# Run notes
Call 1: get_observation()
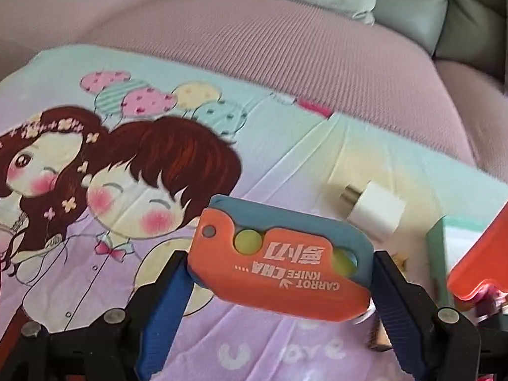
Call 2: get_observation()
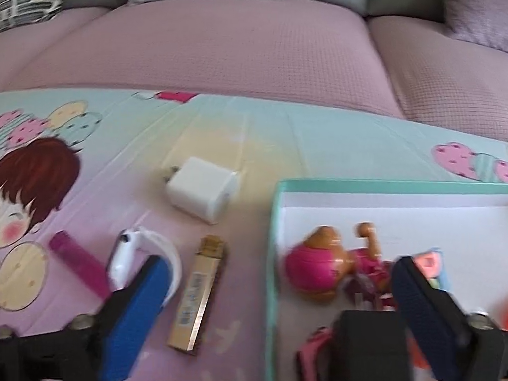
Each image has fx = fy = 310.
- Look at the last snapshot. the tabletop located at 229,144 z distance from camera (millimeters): 287
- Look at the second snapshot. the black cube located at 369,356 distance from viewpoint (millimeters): 124
